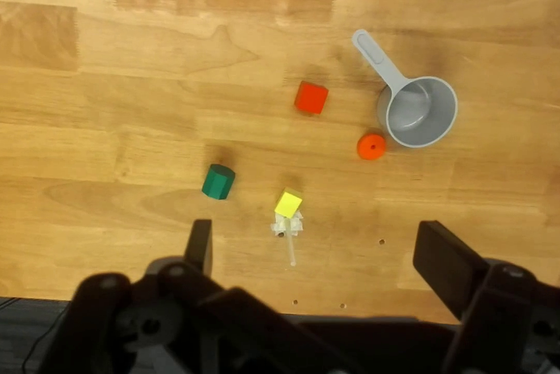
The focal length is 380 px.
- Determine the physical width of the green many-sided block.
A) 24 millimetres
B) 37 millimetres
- B)
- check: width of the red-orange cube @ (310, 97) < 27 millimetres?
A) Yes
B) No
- B)
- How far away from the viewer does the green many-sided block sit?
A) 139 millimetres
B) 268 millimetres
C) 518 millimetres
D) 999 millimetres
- C)
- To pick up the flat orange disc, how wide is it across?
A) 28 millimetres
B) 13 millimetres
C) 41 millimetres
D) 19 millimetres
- C)
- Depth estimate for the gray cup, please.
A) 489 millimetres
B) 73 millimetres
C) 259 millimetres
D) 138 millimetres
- A)
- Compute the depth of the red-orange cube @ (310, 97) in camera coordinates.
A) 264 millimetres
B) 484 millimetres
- B)
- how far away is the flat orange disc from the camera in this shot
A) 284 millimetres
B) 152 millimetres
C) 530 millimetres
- C)
